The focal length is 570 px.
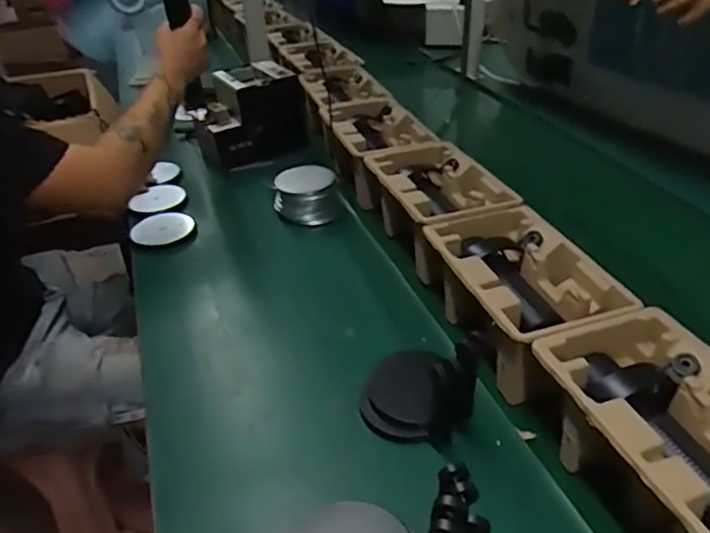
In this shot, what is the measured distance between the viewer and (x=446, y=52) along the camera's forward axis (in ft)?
5.23

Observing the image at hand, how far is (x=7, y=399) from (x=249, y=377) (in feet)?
1.44

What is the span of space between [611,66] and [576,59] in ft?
0.29

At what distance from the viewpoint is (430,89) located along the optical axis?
179.8 centimetres

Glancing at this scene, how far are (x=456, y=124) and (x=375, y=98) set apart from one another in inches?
25.54

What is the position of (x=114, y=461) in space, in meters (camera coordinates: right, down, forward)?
(-0.421, 0.342, 1.005)

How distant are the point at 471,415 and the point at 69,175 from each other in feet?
2.21

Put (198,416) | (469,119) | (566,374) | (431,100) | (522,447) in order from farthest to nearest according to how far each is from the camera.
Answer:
1. (431,100)
2. (469,119)
3. (198,416)
4. (522,447)
5. (566,374)

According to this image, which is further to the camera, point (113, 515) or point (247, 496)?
point (113, 515)

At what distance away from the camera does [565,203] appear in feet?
4.67

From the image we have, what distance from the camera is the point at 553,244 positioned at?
0.67 metres

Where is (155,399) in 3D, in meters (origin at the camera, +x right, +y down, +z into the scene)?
(-0.227, 0.152, 0.654)

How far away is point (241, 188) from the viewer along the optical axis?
1.07 meters

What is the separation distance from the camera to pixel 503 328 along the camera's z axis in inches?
21.72

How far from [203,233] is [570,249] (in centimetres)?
57.1

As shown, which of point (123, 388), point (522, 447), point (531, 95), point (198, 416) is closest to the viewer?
point (522, 447)

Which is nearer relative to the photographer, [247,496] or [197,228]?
[247,496]

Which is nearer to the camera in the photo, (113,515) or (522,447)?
(522,447)

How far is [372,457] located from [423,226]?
0.28 m

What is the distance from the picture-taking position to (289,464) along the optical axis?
0.59 meters

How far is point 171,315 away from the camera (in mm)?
765

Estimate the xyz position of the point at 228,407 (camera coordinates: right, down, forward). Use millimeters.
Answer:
(-135, 150, 609)

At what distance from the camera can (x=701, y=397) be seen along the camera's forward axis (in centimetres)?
46.7
